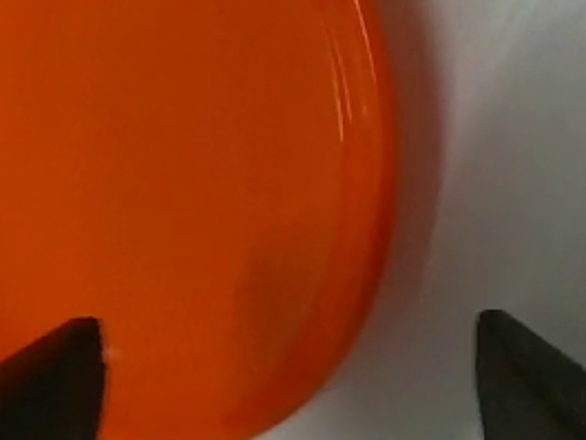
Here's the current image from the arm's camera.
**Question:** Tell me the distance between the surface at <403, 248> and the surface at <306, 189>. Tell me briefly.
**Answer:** It comes to 2.1 cm.

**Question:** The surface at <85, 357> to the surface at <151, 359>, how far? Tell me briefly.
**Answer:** They're about 6.7 cm apart.

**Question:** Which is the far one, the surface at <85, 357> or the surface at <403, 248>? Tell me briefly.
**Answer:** Farther: the surface at <403, 248>

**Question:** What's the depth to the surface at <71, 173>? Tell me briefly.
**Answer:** I'd say 19.8 cm.

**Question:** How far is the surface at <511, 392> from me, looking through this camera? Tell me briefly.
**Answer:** The depth is 11.8 cm.

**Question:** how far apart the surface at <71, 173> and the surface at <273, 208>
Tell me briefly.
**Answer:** That's roughly 5.5 cm.

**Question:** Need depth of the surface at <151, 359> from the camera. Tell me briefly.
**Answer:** I'd say 20.1 cm.

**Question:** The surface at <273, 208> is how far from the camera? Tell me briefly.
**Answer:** 17.0 cm.

